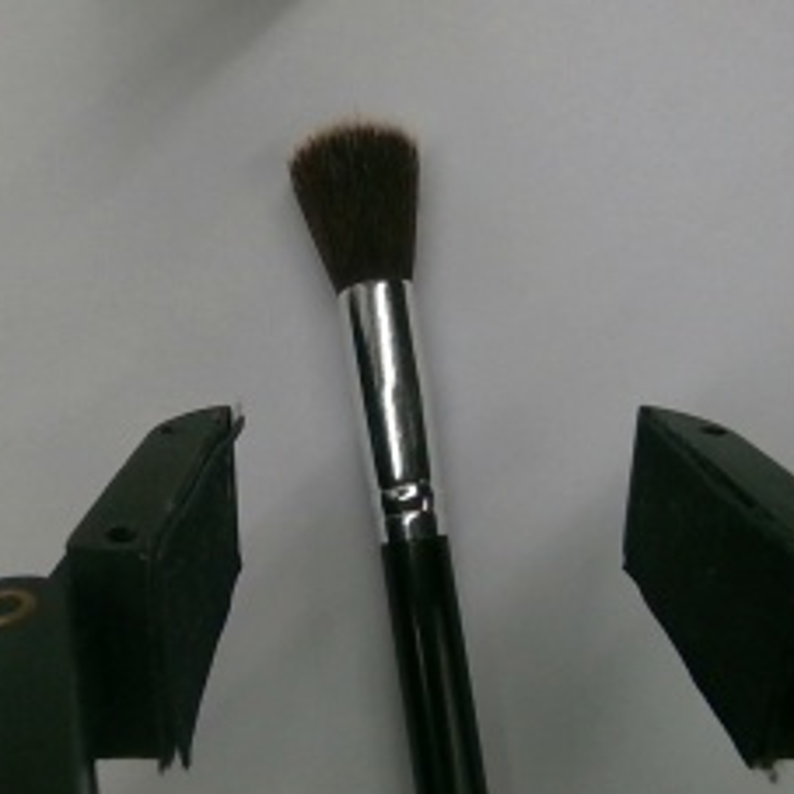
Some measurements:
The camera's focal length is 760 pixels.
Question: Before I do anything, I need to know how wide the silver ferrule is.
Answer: Around 1.1 cm

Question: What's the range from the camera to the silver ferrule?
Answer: Around 13.2 cm

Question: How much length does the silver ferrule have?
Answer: Around 4.5 cm

